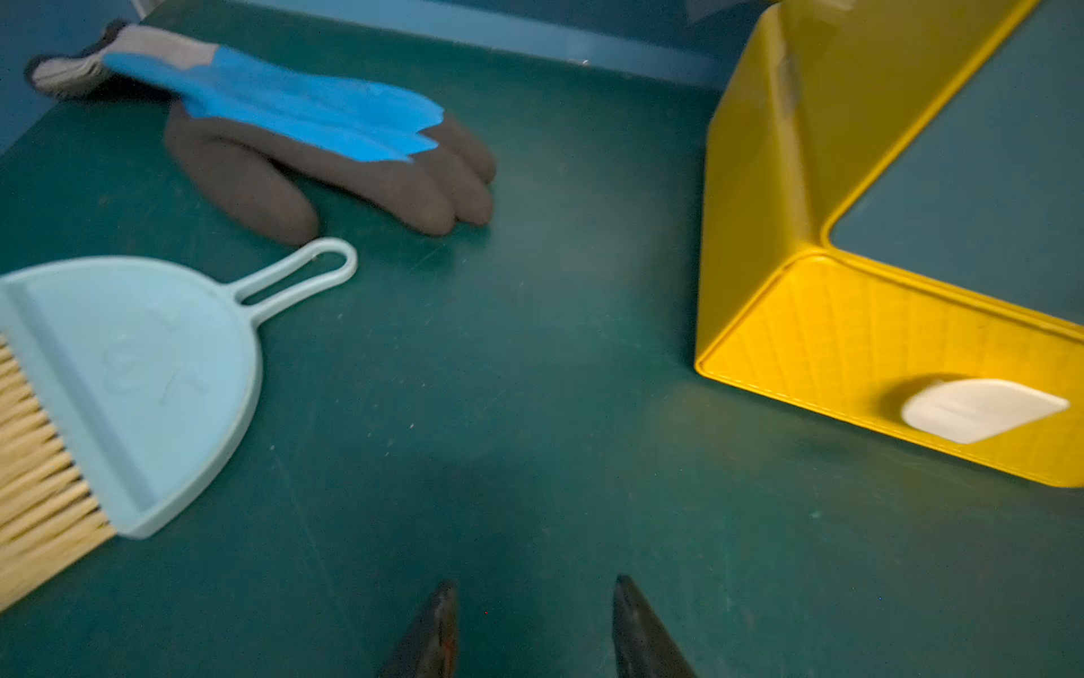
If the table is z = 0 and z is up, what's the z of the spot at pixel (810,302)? Its height is 2.3 inches.
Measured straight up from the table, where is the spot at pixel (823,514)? It's 0.0 inches up.
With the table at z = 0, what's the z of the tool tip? The drop is 1.7 inches.
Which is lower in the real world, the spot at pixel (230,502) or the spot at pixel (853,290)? The spot at pixel (230,502) is lower.
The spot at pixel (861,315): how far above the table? Its height is 2.4 inches.
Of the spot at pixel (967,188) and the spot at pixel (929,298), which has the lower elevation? The spot at pixel (929,298) is lower.
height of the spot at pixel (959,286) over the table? Its height is 3.2 inches.
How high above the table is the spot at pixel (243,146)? Its height is 0.7 inches.
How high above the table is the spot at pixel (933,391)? Its height is 1.7 inches.
